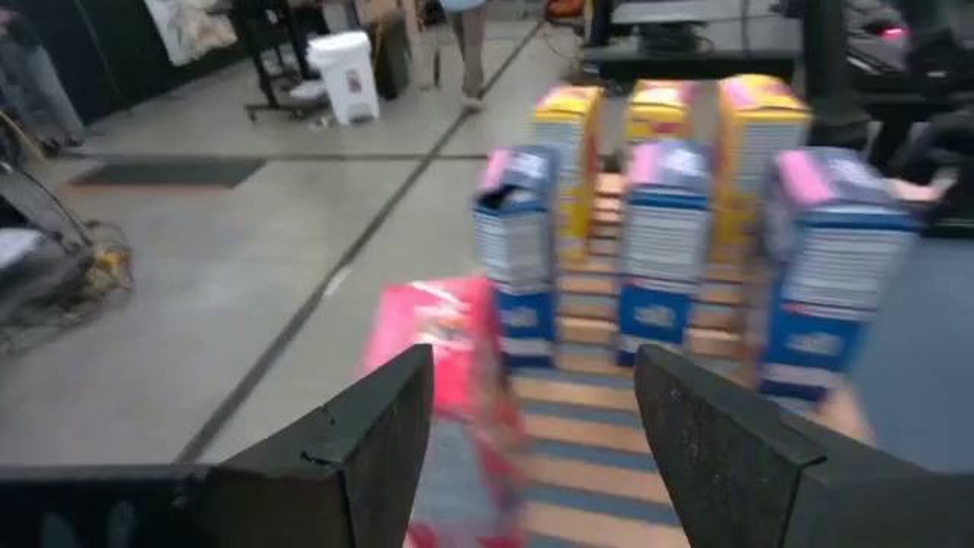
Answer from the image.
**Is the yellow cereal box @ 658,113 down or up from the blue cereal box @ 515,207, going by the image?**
up

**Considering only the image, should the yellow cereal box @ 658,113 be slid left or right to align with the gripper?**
left

